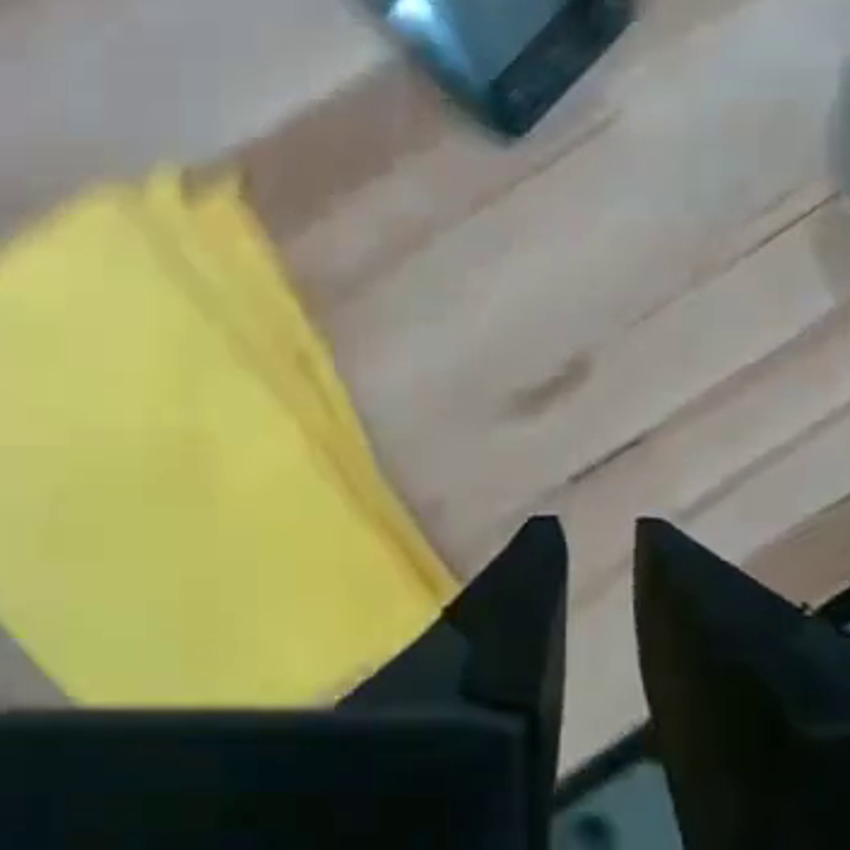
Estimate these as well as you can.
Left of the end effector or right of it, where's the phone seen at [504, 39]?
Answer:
Easy: left.
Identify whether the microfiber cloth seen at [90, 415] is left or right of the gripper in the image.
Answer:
Left, I think.
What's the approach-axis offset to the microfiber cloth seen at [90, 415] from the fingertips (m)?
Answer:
The microfiber cloth seen at [90, 415] is 0.171m ahead.
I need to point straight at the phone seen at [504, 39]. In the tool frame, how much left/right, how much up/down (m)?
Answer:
Move the gripper 0.022m to the left and 0.090m up.
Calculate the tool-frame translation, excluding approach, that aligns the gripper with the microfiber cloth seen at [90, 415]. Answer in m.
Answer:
Shift 0.173m to the left and 0.039m down.
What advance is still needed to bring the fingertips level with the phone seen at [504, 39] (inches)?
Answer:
About 8.5in.
